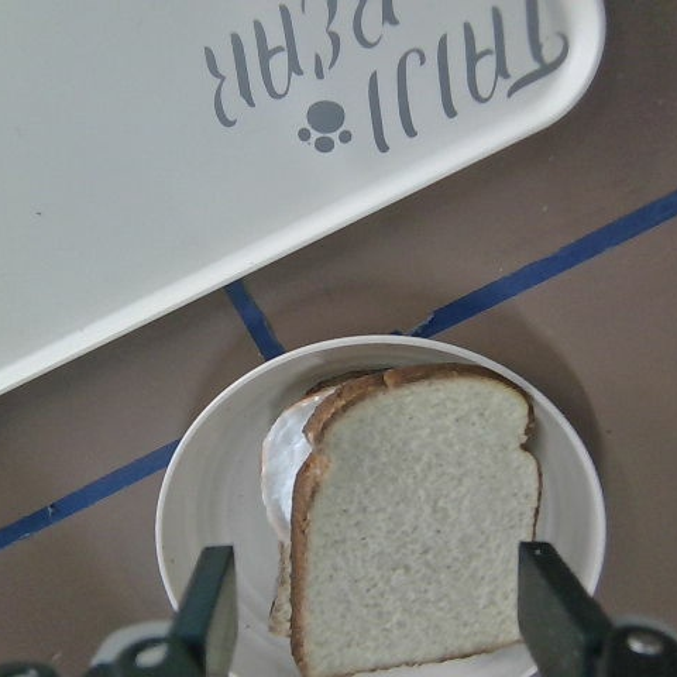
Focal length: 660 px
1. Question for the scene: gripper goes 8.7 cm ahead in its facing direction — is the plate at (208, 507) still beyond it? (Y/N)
Y
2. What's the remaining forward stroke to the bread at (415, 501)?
10.5 cm ahead.
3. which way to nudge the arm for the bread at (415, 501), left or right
My answer: right.
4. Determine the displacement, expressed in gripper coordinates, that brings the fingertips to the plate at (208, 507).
In the end effector's own frame, reaching the plate at (208, 507) takes a move of 6.7 cm to the left, 3.7 cm down and 14.3 cm forward.
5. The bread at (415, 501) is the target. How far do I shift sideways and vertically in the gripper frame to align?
It's 2.4 cm to the right and 2.0 cm down in the gripper's frame.
